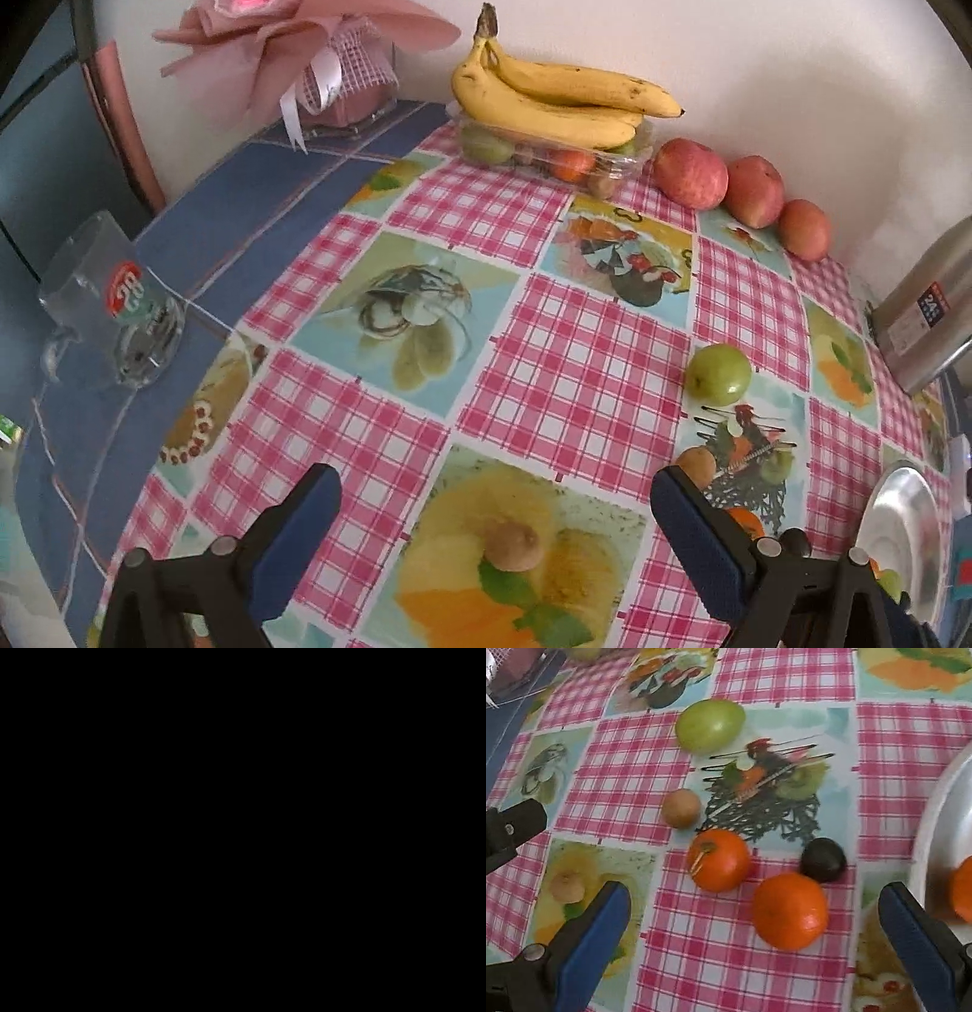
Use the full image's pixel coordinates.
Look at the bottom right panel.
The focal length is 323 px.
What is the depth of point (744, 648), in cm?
29.6
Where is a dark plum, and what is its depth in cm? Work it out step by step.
Position in the image: (823, 859)
Edges: (803, 849), (845, 872)
Apparent size = √((845 − 803)² + (872 − 849)²) = 48 px
Physical size ≈ 2.6 cm
Distance from the camera = focal length × physical size / apparent size = 323 × 2.6 / 48 = 17.5 cm
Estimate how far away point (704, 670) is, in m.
0.296
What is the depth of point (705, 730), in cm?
21.9
